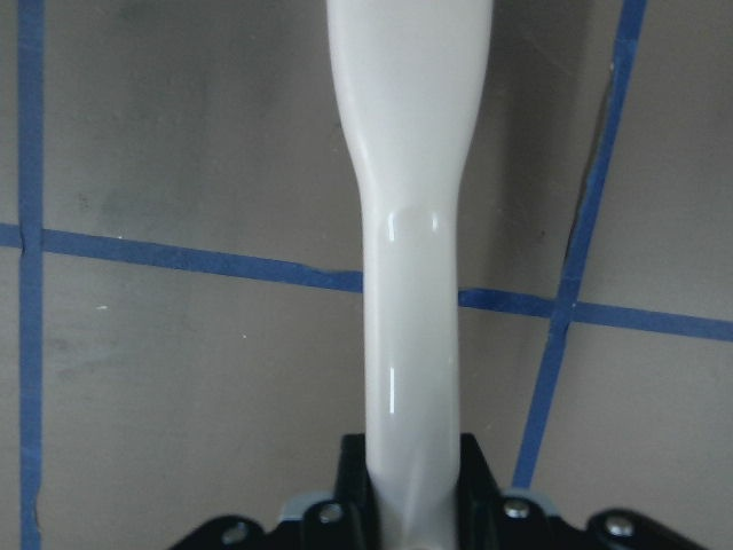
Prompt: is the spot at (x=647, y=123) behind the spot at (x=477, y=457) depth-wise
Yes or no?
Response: yes

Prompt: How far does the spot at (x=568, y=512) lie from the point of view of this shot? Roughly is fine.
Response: 28 centimeters

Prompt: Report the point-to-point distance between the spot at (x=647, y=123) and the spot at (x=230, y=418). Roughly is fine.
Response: 23 centimeters

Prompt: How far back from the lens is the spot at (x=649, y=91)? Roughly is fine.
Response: 22 centimeters

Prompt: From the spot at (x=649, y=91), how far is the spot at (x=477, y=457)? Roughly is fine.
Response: 17 centimeters

